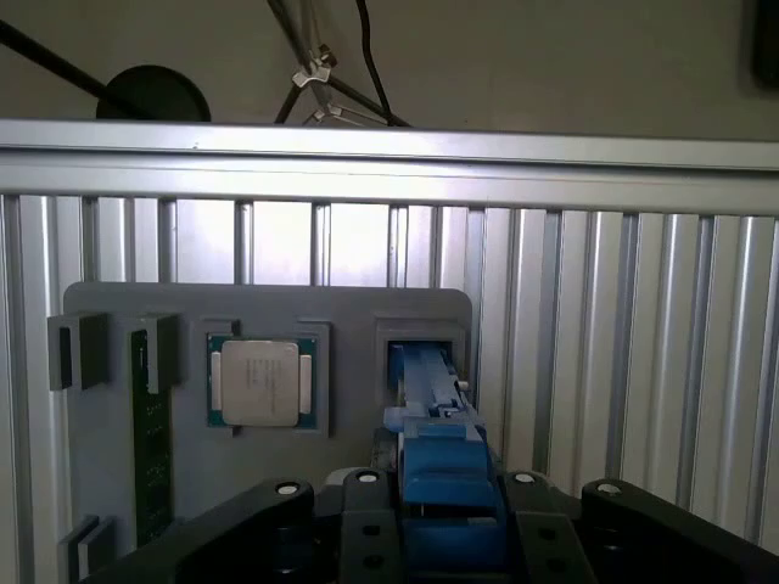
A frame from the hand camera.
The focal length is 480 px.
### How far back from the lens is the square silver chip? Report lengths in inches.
About 8.9 inches.

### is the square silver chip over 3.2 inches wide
Nope.

